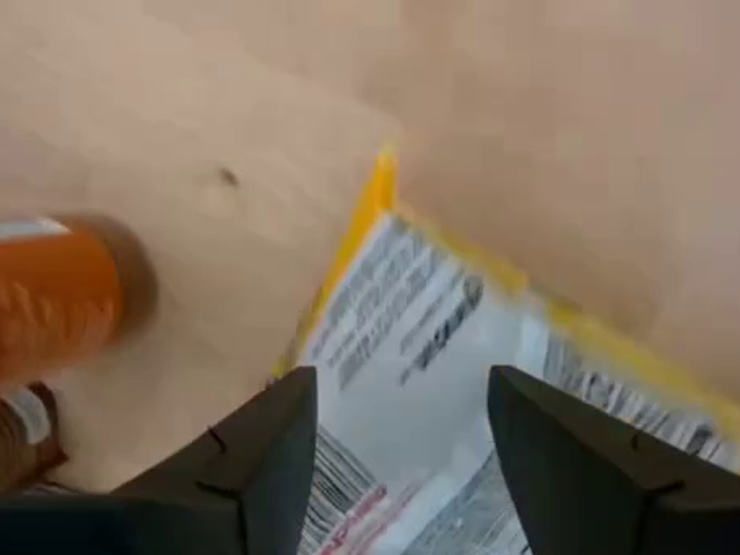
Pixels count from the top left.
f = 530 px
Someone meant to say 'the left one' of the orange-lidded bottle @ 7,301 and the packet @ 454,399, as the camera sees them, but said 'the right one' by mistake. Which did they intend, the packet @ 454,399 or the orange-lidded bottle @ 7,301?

the orange-lidded bottle

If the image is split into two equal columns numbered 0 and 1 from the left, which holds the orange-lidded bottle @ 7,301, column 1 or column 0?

column 0

